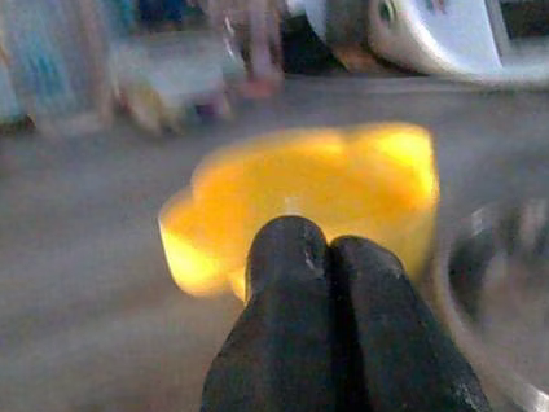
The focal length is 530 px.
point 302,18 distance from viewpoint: 0.61 metres
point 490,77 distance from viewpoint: 0.48 metres
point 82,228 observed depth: 0.32 metres
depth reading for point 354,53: 0.65 metres
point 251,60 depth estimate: 0.56 metres
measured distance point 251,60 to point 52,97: 0.20 metres
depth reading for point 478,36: 0.49 metres
